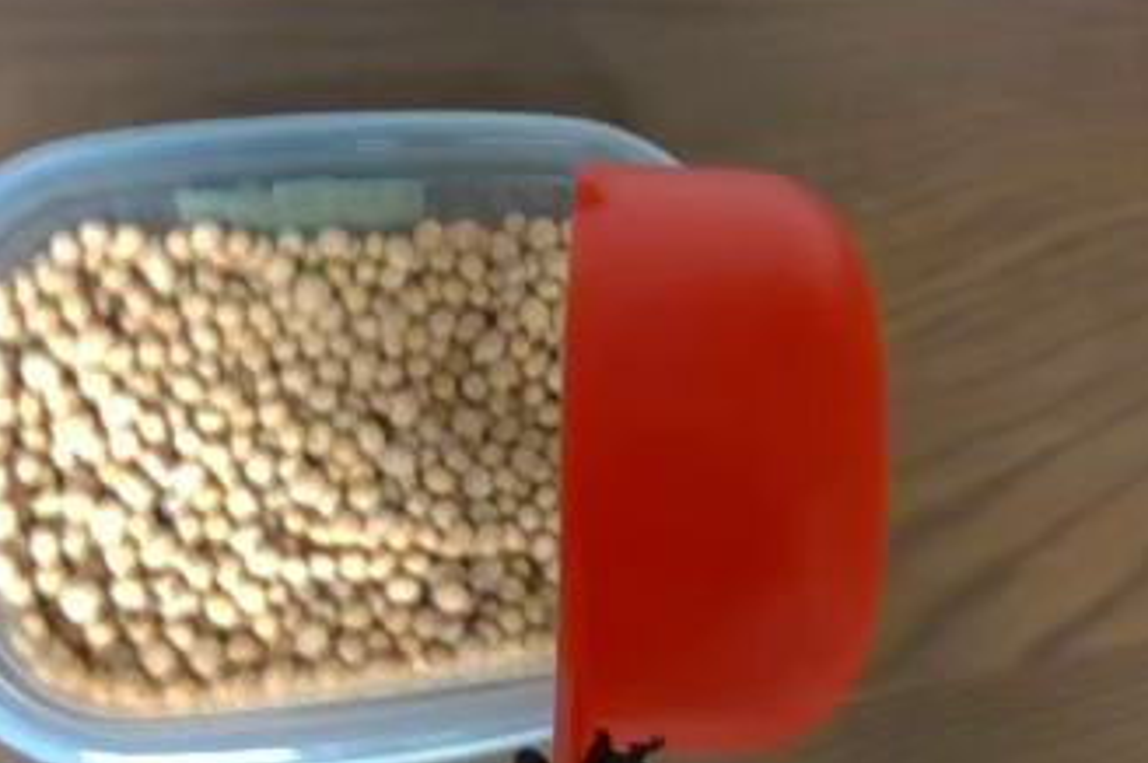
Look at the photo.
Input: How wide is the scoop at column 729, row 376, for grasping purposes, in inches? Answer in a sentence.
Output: The physical width of the scoop at column 729, row 376 comes out to 1.1 in.
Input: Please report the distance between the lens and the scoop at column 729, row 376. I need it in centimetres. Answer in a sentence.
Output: From where the picture was taken, the scoop at column 729, row 376 is about 9.5 cm away.
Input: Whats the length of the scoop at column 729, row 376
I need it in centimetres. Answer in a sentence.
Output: Physically, the scoop at column 729, row 376 is about 5.3 cm in length.
